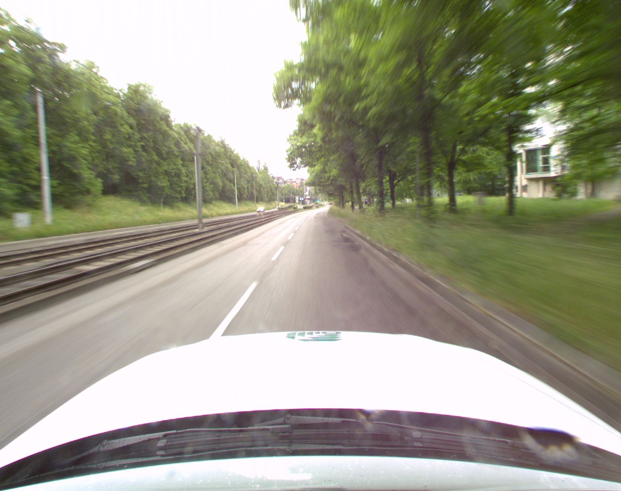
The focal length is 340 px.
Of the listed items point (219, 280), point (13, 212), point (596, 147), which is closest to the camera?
point (219, 280)

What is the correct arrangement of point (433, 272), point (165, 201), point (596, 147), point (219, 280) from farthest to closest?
point (165, 201), point (596, 147), point (219, 280), point (433, 272)

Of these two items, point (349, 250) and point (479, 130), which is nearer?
point (349, 250)

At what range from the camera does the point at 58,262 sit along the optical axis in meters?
10.3

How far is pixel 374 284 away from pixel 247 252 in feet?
19.0

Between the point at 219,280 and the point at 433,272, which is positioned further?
the point at 219,280

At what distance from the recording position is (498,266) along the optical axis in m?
5.04

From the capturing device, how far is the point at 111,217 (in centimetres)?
3279

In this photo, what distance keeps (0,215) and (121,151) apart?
1822 cm

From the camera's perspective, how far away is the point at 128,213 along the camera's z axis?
36.7 m

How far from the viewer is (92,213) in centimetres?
3135

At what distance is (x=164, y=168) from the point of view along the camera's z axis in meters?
45.3

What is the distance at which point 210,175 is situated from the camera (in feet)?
228

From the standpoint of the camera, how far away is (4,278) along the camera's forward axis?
735 cm

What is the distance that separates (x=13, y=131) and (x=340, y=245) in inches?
1024

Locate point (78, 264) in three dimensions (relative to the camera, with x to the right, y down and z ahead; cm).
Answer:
(-658, 51, 964)

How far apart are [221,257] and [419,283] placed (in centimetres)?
622

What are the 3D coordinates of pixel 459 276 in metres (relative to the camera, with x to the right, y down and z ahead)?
(2.48, 0.48, 5.72)

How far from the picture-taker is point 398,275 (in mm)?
7410

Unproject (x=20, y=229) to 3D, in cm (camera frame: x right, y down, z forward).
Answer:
(-1866, -106, 2161)

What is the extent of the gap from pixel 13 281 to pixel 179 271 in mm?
3495

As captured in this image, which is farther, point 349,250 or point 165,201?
point 165,201

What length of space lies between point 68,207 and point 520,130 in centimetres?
3565
